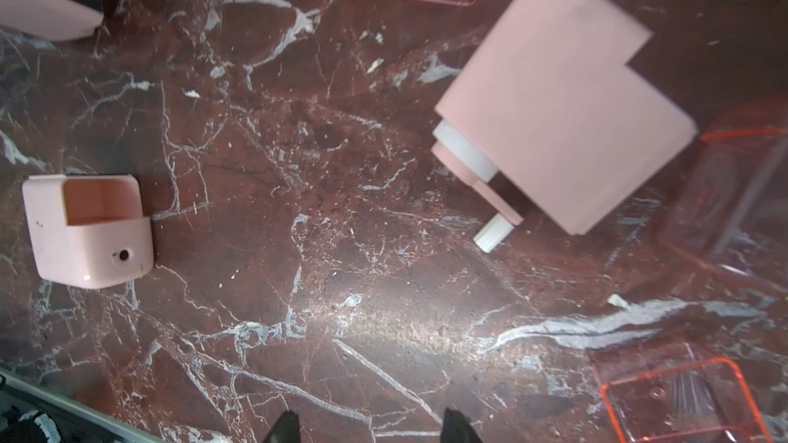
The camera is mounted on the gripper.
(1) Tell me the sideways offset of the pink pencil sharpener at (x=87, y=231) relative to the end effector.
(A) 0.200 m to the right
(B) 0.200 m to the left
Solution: (B) 0.200 m to the left
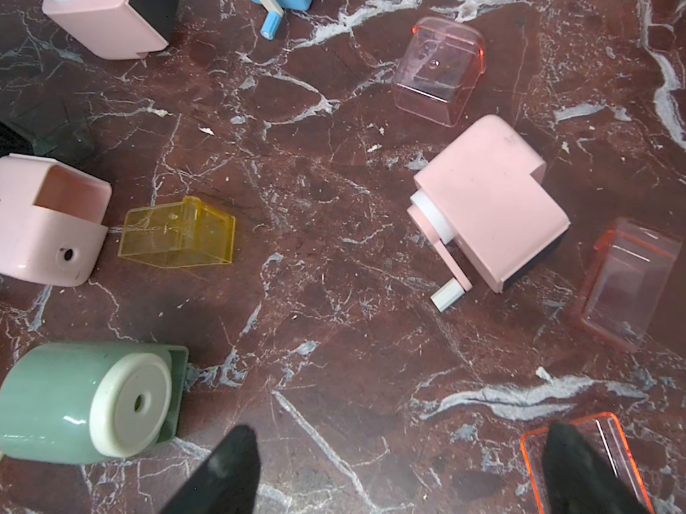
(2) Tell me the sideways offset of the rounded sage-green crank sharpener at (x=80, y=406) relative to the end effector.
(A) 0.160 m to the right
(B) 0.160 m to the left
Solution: (B) 0.160 m to the left
